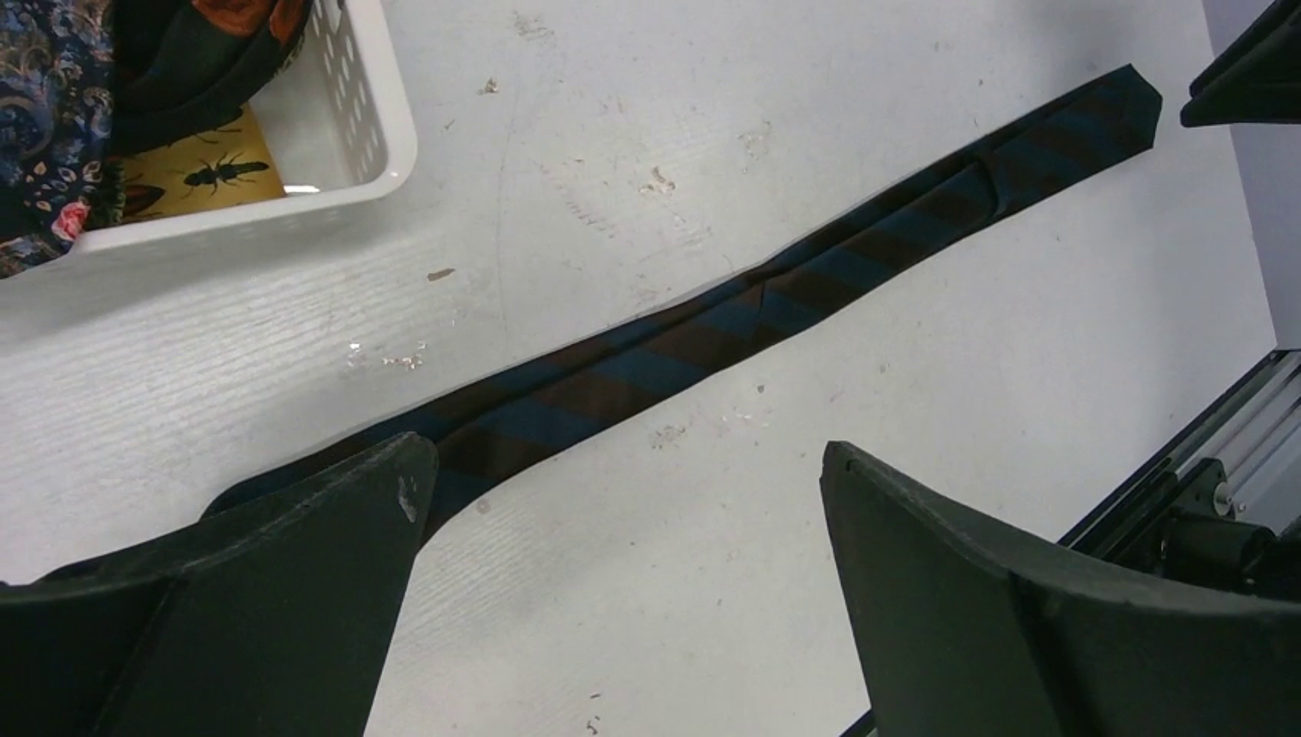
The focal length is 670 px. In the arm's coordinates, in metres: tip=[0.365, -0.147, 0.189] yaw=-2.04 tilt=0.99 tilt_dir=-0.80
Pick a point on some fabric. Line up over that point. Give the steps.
Fabric: pixel (522, 415)
Where the gripper would land: (471, 420)
Offset right in the picture ≈ 0.023 m
Offset up in the picture ≈ 0.003 m
Picture right, in the arm's axes = (cos(yaw), sin(yaw)) = (cos(-2.04), sin(-2.04)) = (-0.452, -0.892)
Picture up, in the arm's axes = (-sin(yaw), cos(yaw)) = (0.892, -0.452)
Move = offset right · picture right + offset up · picture up = 0.023 · (-0.452, -0.892) + 0.003 · (0.892, -0.452) = (-0.008, -0.022) m
Target = tip + move = (0.365, -0.147) + (-0.008, -0.022) = (0.357, -0.169) m
Distance to move = √((-0.008)² + (-0.022)²) = 0.023 m
Already lined up (within 0.02 m)? 0.023 ≥ 0.02, so no
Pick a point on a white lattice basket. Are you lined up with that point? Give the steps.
White lattice basket: pixel (336, 138)
Where the gripper would land: (471, 420)
Offset right in the picture ≈ -0.061 m
Offset up in the picture ≈ 0.120 m
Picture right, in the arm's axes = (cos(yaw), sin(yaw)) = (cos(-2.04), sin(-2.04)) = (-0.452, -0.892)
Picture up, in the arm's axes = (-sin(yaw), cos(yaw)) = (0.892, -0.452)
Move = offset right · picture right + offset up · picture up = -0.061 · (-0.452, -0.892) + 0.120 · (0.892, -0.452) = (0.135, 0.000) m
Target = tip + move = (0.365, -0.147) + (0.135, 0.000) = (0.500, -0.147) m
Distance to move = √(0.135² + 0.000²) = 0.135 m
Lined up (within 0.02 m)? 0.135 ≥ 0.02, so no
